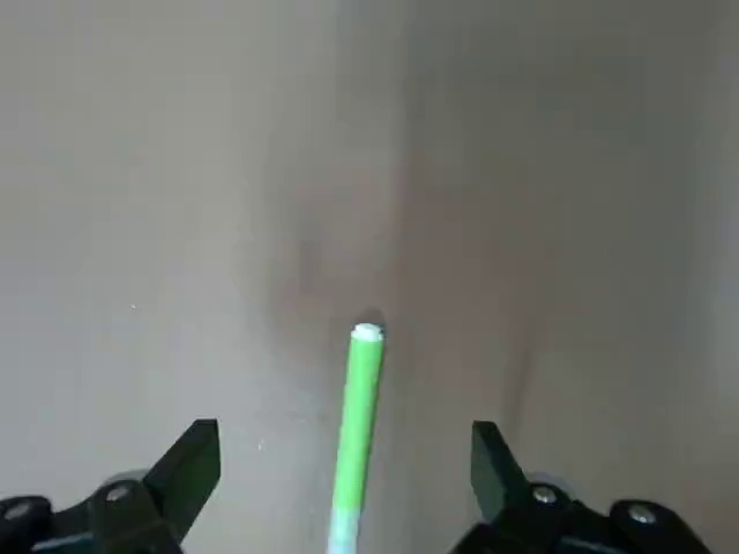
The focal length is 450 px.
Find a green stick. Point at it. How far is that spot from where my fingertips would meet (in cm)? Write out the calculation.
Where the fingertips would meet: at (347, 428), depth ≈ 15.6 cm
Green stick: at (358, 426), depth ≈ 20.0 cm
Forward = object depth - fingertip depth = 20.0 - 15.6 = 4.4 cm
Right of the fingertips ≈ 0.2 cm
Down from the fingertips ≈ 1.3 cm
Total distance = √(forward² + right² + down²) = √(4.4² + 0.2² + 1.3²) = 4.6 cm
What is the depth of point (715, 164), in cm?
17.8
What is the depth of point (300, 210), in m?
0.186
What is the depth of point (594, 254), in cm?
18.6
